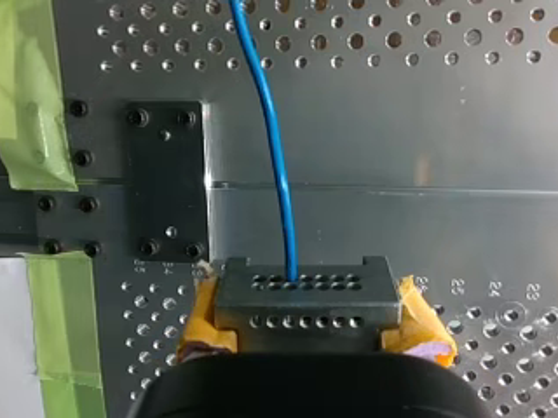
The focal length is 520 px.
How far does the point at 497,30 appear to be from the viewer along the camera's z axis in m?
0.27

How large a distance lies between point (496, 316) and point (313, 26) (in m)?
0.19

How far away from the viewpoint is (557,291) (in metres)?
0.28

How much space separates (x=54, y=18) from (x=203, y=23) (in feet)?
0.31

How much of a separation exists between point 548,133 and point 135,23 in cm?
23.7

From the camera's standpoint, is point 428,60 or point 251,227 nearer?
point 428,60

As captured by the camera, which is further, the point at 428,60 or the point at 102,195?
the point at 102,195

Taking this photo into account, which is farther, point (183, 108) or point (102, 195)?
point (102, 195)

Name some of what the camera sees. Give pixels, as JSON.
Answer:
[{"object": "grey holed block", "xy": [306, 302]}, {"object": "blue cable", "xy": [278, 175]}]

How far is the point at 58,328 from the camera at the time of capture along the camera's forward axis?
372 mm

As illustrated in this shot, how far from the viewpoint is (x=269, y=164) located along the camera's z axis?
0.31m

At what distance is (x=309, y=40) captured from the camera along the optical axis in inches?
11.42

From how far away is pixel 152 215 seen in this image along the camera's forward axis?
1.091ft

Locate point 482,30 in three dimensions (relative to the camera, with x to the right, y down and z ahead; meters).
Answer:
(0.103, -0.091, 0.268)

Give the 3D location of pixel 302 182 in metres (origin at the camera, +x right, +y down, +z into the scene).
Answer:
(0.014, -0.016, 0.307)

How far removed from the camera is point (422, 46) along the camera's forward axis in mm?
276

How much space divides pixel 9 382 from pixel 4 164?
0.16 meters

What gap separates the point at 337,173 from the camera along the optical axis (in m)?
0.30
